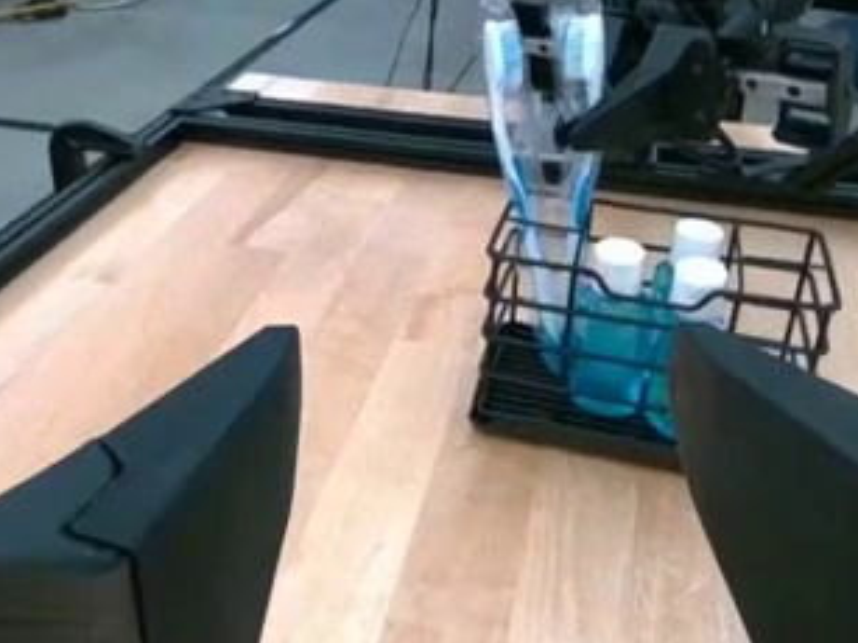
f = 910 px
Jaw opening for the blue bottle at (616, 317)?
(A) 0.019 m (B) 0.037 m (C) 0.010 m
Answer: B
